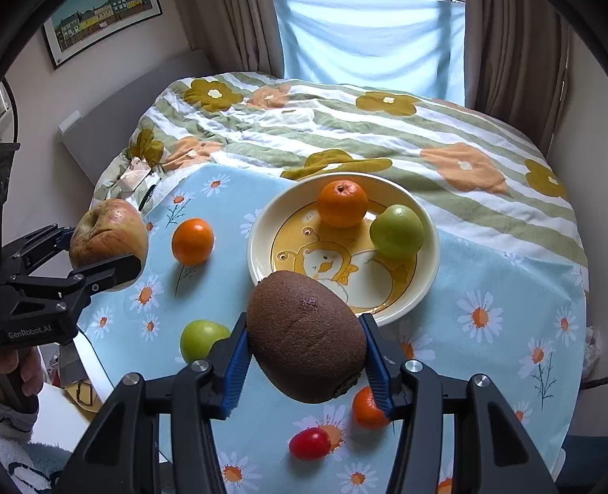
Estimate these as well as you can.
> i need the depth for the brown kiwi at column 305, row 337
In centimeters, please.
8.7
> How far off is the green apple at column 397, row 232 from whoever took this picture (centimeters)?
21.8
> What distance separates the light-blue daisy cloth at column 500, row 273 from the camera (centimeters)?
21.9
> quick q: the flowered striped quilt at column 343, row 119 under 200 cm from the cam?
yes
> Which of these two is further from the camera: pixel column 220, row 188, the red tomato at column 309, row 443?
pixel column 220, row 188
